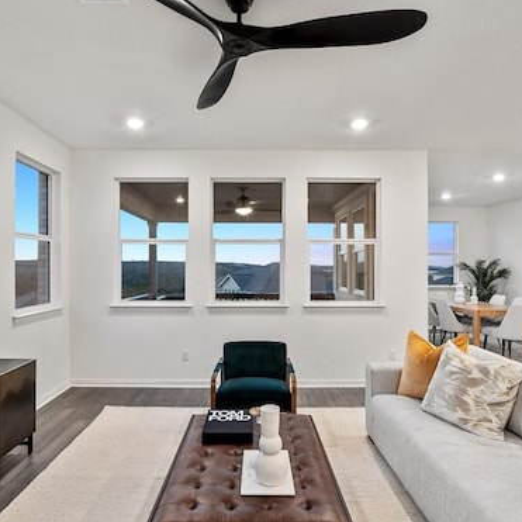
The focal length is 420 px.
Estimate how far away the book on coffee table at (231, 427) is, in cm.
229.9
